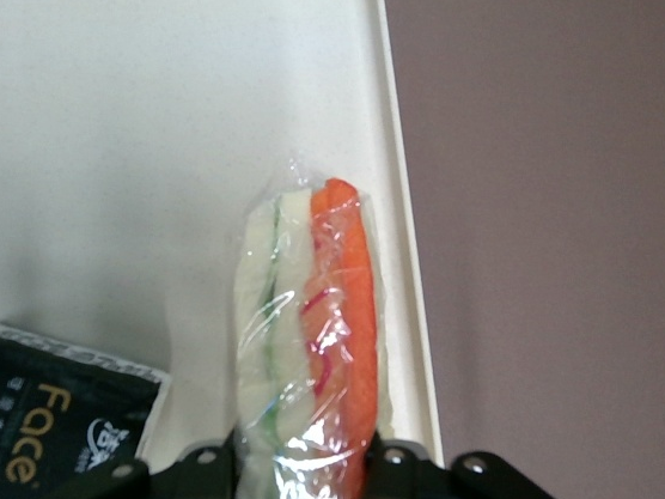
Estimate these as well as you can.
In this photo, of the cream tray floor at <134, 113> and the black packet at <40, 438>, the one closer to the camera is the black packet.
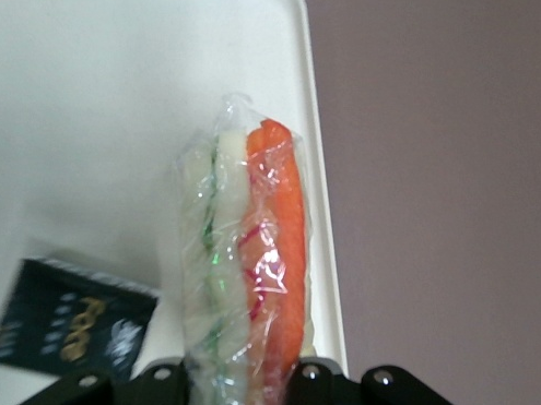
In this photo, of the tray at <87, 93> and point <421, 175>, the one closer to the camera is the tray at <87, 93>.
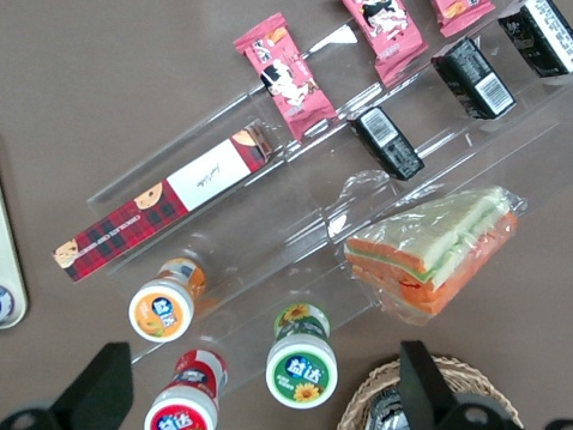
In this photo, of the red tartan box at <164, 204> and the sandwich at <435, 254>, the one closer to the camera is the sandwich.
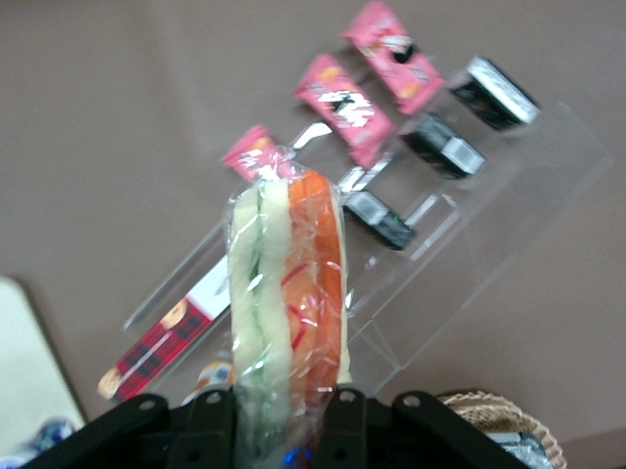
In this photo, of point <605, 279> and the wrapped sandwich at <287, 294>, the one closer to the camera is the wrapped sandwich at <287, 294>.
